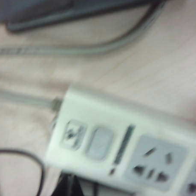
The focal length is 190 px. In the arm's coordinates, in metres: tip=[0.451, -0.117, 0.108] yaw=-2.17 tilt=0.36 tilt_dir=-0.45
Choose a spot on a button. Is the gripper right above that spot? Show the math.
Button: at (99, 143)
Spot straight below the gripper: (78, 150)
Offset right in the image ≈ 0.014 m
Offset up in the image ≈ 0.006 m
Image right, in the arm's axes = (cos(yaw), sin(yaw)) = (cos(-2.17), sin(-2.17)) = (-0.564, -0.826)
Image up, in the arm's axes = (-sin(yaw), cos(yaw)) = (0.826, -0.564)
Move = offset right × image right + offset up × image up = 0.014 × (-0.564, -0.826) + 0.006 × (0.826, -0.564) = (-0.003, -0.015) m
Target = tip + move = (0.451, -0.117) + (-0.003, -0.015) = (0.448, -0.132) m
Length of the move = √((-0.003)² + (-0.015)²) = 0.015 m
Lined up (within 0.02 m)? 0.015 < 0.02, so yes
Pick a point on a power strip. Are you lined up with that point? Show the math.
Power strip: at (128, 152)
Spot straight below the gripper: (78, 150)
Offset right in the image ≈ 0.034 m
Offset up in the image ≈ 0.000 m
Image right, in the arm's axes = (cos(yaw), sin(yaw)) = (cos(-2.17), sin(-2.17)) = (-0.564, -0.826)
Image up, in the arm's axes = (-sin(yaw), cos(yaw)) = (0.826, -0.564)
Move = offset right × image right + offset up × image up = 0.034 × (-0.564, -0.826) + 0.000 × (0.826, -0.564) = (-0.019, -0.028) m
Target = tip + move = (0.451, -0.117) + (-0.019, -0.028) = (0.432, -0.145) m
Length of the move = √((-0.019)² + (-0.028)²) = 0.034 m
Lined up (within 0.02 m)? 0.034 ≥ 0.02, so no
